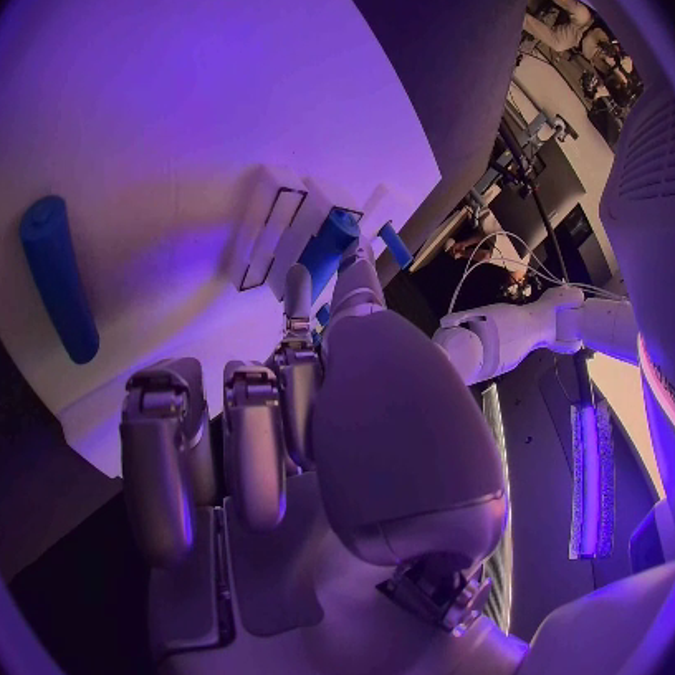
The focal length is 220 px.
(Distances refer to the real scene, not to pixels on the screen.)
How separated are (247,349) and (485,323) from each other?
379 mm

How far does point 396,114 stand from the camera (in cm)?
10.7

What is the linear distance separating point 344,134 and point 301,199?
3.8 centimetres

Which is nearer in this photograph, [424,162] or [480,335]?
[424,162]

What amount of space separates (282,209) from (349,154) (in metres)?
0.054

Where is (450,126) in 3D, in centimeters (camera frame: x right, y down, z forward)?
(11.4, -17.0, 17.0)

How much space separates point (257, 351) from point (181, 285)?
0.155 m

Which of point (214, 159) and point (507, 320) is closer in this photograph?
point (214, 159)

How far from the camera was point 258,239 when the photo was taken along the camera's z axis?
0.096 metres

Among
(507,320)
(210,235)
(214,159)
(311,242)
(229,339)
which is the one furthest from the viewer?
(507,320)

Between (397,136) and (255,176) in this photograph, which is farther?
(397,136)

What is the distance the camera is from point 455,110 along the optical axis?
0.487 feet

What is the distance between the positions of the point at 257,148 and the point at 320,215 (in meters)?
0.042

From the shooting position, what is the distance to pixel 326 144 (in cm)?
9.5

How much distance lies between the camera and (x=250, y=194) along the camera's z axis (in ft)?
0.283

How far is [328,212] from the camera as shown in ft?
0.349

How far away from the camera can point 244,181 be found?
0.078 meters

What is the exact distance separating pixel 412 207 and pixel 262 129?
9.80 inches

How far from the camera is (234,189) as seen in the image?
0.255 feet

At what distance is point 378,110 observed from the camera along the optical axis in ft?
0.316

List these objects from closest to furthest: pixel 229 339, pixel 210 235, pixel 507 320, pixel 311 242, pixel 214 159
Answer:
1. pixel 214 159
2. pixel 210 235
3. pixel 311 242
4. pixel 229 339
5. pixel 507 320

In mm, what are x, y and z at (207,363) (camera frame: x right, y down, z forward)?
(-110, 17, 170)

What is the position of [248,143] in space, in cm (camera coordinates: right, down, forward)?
(-3.3, -5.8, 6.7)
